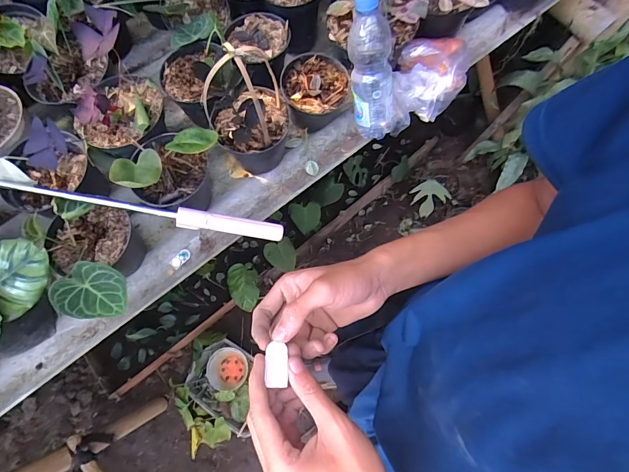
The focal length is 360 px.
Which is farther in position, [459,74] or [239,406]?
[239,406]

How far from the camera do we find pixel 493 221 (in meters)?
0.40

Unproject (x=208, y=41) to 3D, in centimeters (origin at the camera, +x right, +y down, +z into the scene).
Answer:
(-18.8, -34.0, 61.7)

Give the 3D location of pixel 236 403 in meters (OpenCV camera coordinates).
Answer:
(-0.283, 0.598, 1.270)

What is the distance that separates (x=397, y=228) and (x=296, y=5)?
1045mm

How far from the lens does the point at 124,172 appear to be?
446 mm

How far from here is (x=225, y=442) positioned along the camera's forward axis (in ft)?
4.19

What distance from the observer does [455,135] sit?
168.3cm

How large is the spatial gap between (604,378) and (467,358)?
0.11m

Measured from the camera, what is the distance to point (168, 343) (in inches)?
53.79

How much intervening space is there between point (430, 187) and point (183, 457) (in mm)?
1355

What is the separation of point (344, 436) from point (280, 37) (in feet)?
2.05

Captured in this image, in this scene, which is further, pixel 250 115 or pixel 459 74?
pixel 459 74

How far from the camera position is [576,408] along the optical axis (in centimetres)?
19.6

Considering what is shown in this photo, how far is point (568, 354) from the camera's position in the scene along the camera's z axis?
0.20 m

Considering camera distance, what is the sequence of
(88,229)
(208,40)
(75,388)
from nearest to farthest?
1. (88,229)
2. (208,40)
3. (75,388)

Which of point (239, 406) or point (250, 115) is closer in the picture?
point (250, 115)

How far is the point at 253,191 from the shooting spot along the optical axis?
647 millimetres

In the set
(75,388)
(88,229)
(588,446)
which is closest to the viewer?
(588,446)

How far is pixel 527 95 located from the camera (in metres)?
1.20

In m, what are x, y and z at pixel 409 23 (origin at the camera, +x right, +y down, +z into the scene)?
(0.160, -0.364, 0.636)

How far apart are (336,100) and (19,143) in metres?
0.54

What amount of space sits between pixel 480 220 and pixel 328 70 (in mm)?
394
